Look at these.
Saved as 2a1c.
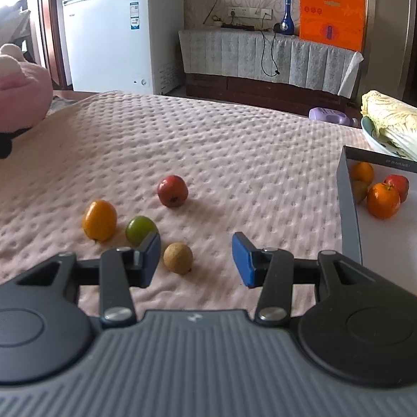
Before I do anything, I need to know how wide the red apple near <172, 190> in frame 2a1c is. About 3.0 cm.
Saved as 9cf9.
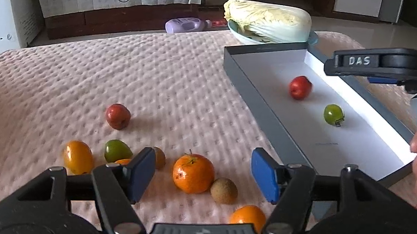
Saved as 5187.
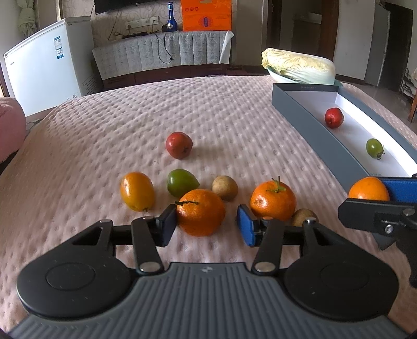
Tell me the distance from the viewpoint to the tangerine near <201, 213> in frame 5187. Depth: 13.9 cm.
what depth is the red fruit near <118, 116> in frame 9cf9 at The camera is 29.9 cm from the red fruit near <118, 116> in frame 9cf9.
